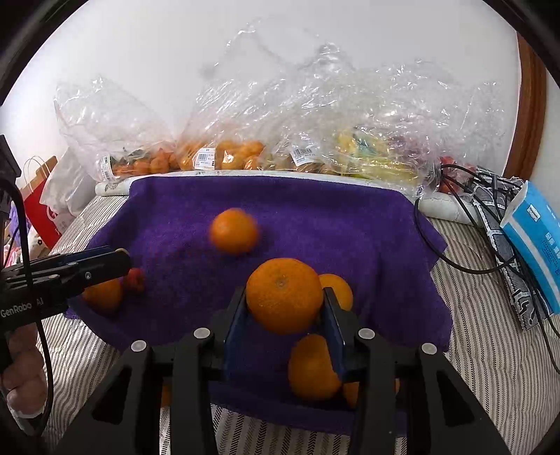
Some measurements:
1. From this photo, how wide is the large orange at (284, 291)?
Roughly 3.8 centimetres
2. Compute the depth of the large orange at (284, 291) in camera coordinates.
Roughly 9.9 centimetres
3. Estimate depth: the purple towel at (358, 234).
Roughly 20.0 centimetres
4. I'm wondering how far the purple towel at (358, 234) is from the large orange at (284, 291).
Roughly 12.7 centimetres
